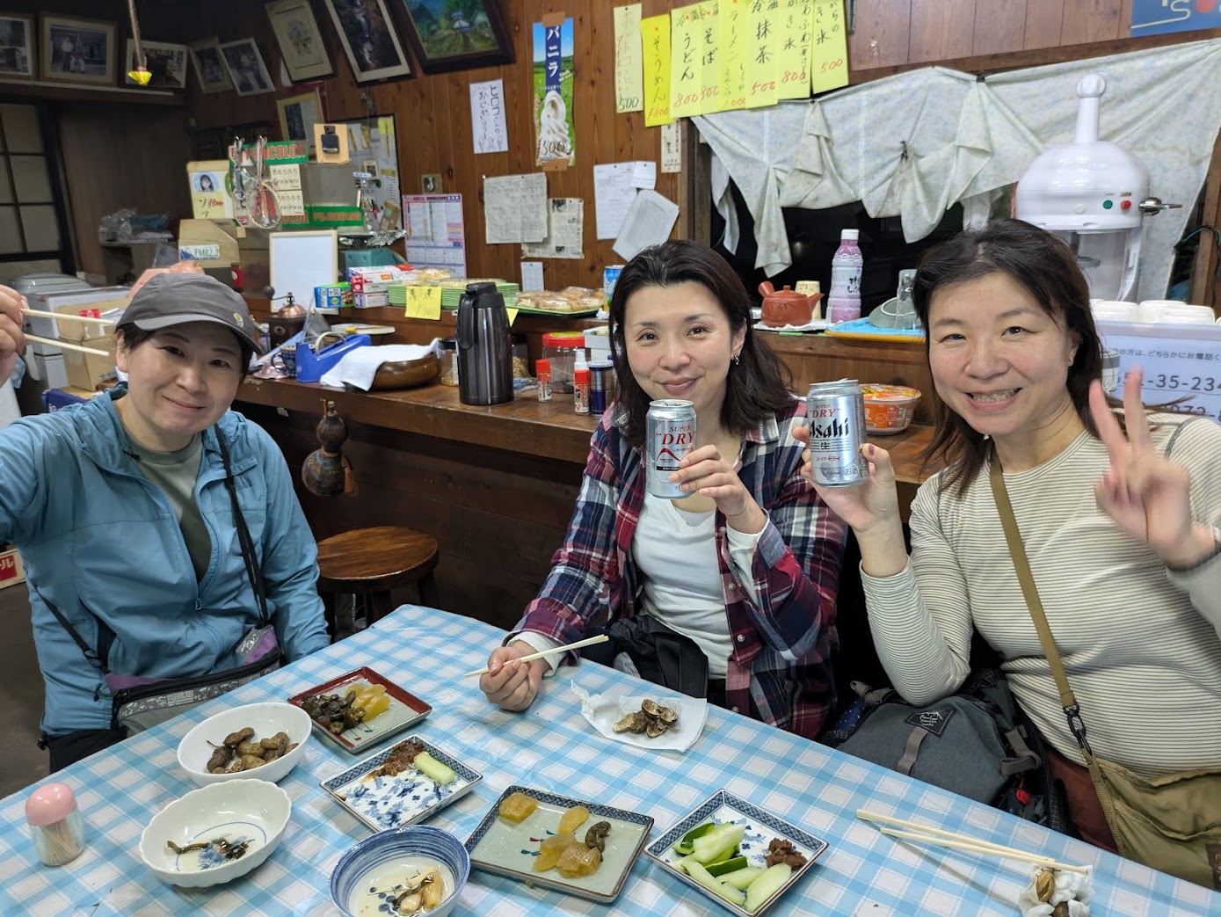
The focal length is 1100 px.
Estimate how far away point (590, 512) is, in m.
1.556
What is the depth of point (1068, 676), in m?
1.236
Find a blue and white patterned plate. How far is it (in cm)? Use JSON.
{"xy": [545, 823], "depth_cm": 105.8}
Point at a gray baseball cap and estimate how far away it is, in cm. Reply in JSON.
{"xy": [191, 305], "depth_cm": 138.6}
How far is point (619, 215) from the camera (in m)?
2.885
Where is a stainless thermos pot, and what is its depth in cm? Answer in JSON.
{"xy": [483, 347], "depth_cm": 221.8}
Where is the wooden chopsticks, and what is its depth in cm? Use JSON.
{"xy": [961, 842], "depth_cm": 99.2}
